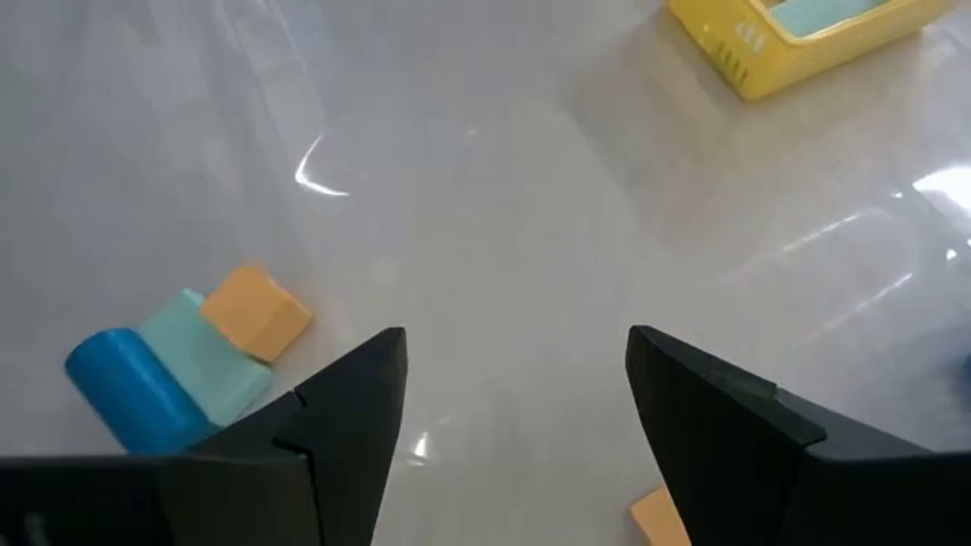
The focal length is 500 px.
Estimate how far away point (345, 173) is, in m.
0.265
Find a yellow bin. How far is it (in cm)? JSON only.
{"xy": [763, 59], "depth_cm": 23.7}
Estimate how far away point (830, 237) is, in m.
0.238
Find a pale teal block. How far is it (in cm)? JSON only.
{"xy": [220, 376], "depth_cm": 21.1}
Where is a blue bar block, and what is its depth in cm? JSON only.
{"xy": [157, 422], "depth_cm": 19.8}
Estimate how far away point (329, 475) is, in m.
0.063
